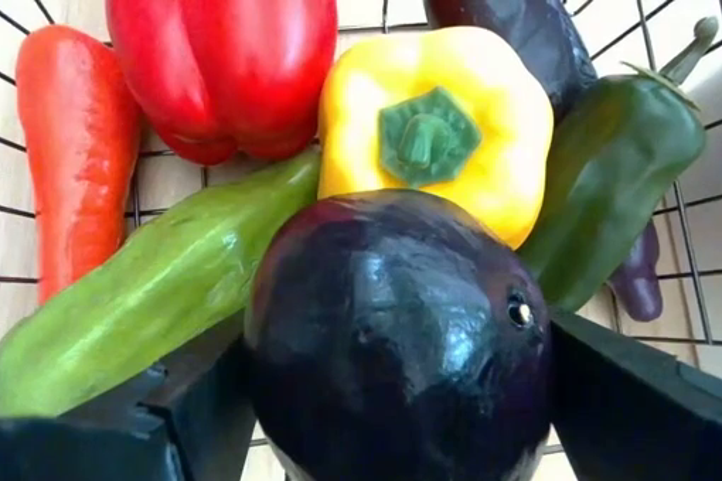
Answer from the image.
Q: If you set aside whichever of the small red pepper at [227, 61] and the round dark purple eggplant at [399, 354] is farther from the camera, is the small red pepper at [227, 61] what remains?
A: No.
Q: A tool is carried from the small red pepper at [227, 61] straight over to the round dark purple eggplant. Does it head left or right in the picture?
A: Right.
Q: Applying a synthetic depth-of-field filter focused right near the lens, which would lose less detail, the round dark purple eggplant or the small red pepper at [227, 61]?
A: The round dark purple eggplant.
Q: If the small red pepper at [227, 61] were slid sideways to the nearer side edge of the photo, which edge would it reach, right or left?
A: Left.
